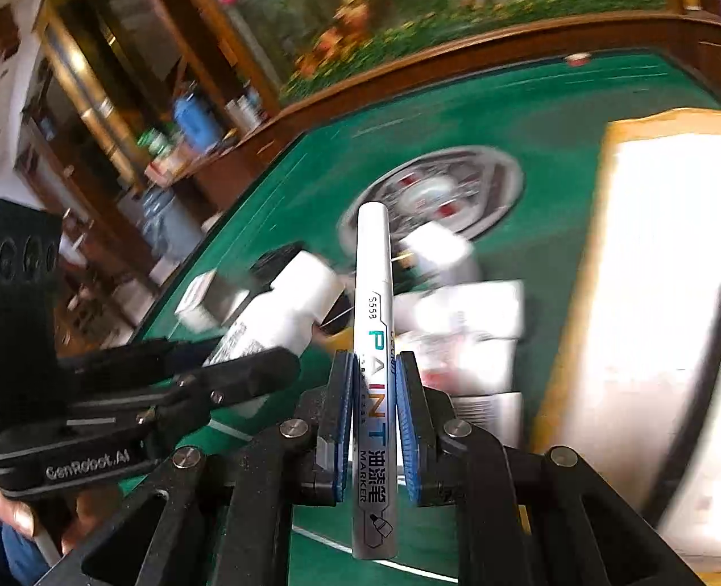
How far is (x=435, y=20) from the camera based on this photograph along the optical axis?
3.259ft

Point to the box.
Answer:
(688,305)

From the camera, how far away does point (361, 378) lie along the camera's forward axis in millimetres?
116

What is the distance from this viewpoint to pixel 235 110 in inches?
57.15

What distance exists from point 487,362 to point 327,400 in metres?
0.09

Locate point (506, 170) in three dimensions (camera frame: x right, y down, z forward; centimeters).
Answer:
(14.0, -11.7, 30.2)

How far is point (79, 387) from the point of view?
126 mm

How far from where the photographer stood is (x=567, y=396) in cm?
14.7

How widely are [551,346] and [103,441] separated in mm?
207

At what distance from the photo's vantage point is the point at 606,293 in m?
0.17

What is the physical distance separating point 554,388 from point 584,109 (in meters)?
0.35

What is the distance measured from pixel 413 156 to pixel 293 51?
1265 mm

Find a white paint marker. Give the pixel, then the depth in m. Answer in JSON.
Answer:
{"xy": [373, 305], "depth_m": 0.130}

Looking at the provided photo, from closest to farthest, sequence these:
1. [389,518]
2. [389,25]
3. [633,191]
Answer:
[389,518] → [633,191] → [389,25]

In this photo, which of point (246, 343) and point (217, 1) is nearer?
point (246, 343)

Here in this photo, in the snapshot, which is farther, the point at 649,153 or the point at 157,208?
the point at 157,208

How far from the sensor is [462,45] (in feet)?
3.15

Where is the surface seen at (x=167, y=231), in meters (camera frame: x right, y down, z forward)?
(-0.692, -0.212, 1.106)

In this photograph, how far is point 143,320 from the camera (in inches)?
18.00
